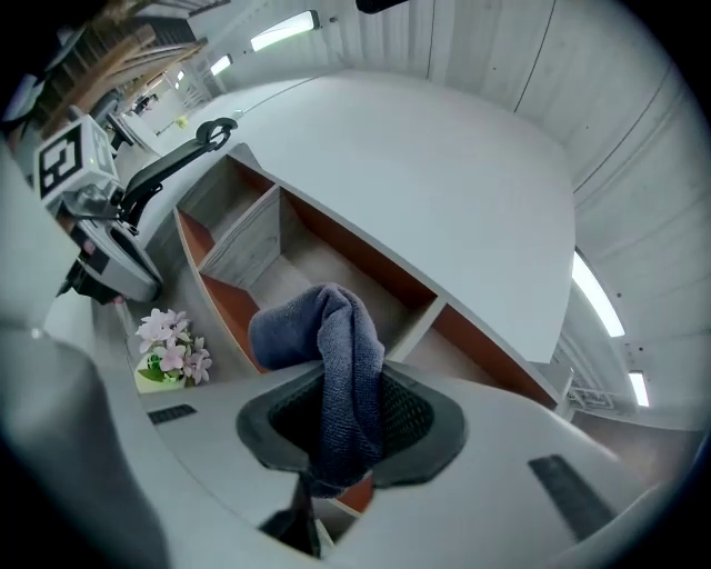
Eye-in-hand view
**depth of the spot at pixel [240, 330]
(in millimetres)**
~211 mm

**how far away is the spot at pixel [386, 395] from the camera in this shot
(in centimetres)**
~8.1 cm

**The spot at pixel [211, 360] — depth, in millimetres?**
~301 mm

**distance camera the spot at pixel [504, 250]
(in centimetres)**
~30.8 cm

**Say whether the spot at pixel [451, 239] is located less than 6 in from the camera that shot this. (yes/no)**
No

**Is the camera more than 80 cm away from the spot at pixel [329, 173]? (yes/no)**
No

